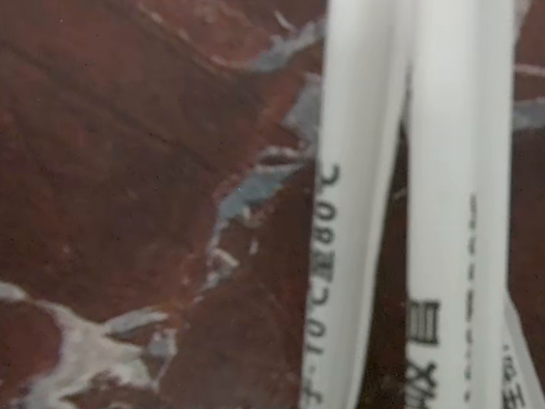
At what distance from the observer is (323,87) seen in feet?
0.27

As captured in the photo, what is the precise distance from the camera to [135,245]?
0.315 feet

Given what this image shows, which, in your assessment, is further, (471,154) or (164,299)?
(164,299)

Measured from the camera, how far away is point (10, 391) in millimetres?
105

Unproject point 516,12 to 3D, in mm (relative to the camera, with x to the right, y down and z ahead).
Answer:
(34, -25, 75)

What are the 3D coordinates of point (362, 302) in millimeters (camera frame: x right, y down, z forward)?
(14, 14, 84)

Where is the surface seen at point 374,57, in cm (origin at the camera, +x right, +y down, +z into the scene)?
(1.4, -1.8, 7.8)

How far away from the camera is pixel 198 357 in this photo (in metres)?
0.10

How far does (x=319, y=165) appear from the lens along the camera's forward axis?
0.08 m

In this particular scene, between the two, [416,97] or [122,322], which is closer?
[416,97]

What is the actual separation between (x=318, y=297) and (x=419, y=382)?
20 millimetres

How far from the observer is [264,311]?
0.302ft

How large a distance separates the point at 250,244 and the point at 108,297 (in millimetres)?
23

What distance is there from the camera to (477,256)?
0.07 meters

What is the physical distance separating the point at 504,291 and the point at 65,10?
0.234ft

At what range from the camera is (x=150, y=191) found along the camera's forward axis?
0.09 meters

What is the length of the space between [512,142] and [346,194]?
2.5 cm

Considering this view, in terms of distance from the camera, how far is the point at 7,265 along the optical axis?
0.333 ft

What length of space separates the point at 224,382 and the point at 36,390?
0.03 m
